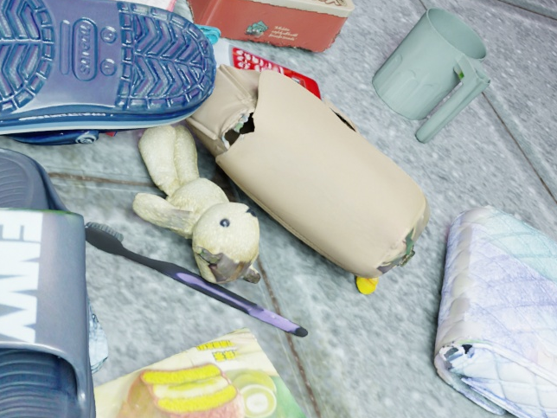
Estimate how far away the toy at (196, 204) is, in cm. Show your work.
Edge pixels: (141, 135), (258, 281)
Physical size parallel to the image plane: about 14.0 cm
Size in pixels = sqrt((258 - 141)^2 + (281 - 135)^2) = 187 px
Focal length: about 790 px
Distance = focal length * physical size / size in pixels = 790 * 14.0 / 187 = 59.1 cm
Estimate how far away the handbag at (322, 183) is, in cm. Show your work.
Edge pixels: (214, 83), (412, 256)
Physical size parallel to the image plane: about 20.5 cm
Size in pixels = sqrt((412 - 214)^2 + (256 - 83)^2) = 263 px
Distance = focal length * physical size / size in pixels = 790 * 20.5 / 263 = 61.6 cm
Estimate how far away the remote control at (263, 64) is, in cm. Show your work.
Edge pixels: (213, 48), (321, 97)
Physical size parallel to the image plane: about 11.9 cm
Size in pixels = sqrt((321 - 213)^2 + (97 - 48)^2) = 119 px
Distance = focal length * physical size / size in pixels = 790 * 11.9 / 119 = 79.0 cm
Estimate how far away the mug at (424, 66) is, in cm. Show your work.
Edge pixels: (391, 109), (475, 31)
Physical size parallel to the image plane: about 12.9 cm
Size in pixels = sqrt((475 - 391)^2 + (109 - 31)^2) = 115 px
Distance = focal length * physical size / size in pixels = 790 * 12.9 / 115 = 88.6 cm
